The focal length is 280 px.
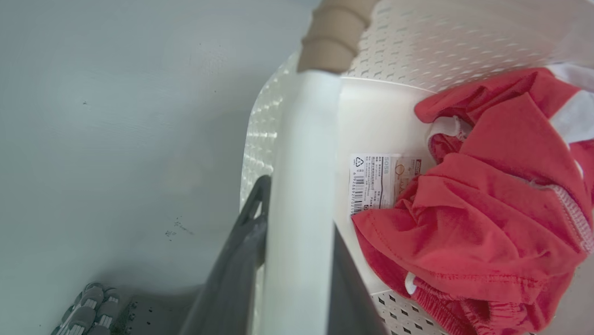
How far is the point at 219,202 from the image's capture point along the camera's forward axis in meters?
0.398

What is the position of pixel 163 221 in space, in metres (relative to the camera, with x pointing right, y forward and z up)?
(-0.183, 0.367, -0.074)

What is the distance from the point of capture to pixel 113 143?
32.6 cm

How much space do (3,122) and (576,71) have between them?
0.516 m

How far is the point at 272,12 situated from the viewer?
392 mm

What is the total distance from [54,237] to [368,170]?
0.369 meters

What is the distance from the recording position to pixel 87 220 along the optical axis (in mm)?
321

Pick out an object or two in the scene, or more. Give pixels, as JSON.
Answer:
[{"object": "red cloth", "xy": [486, 230]}]

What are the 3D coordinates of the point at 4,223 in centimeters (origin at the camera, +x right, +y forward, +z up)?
(-33.4, 28.2, -6.4)

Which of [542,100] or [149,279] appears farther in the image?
[149,279]

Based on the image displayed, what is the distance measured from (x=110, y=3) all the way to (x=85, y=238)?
0.939 feet

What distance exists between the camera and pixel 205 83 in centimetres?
36.3

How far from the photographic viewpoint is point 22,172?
0.285 m

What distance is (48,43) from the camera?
0.285 meters

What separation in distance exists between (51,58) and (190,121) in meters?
0.165

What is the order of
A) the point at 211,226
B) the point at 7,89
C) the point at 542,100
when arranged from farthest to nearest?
the point at 211,226 → the point at 7,89 → the point at 542,100

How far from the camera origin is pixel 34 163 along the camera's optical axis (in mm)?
289

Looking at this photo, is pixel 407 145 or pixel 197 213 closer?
pixel 407 145
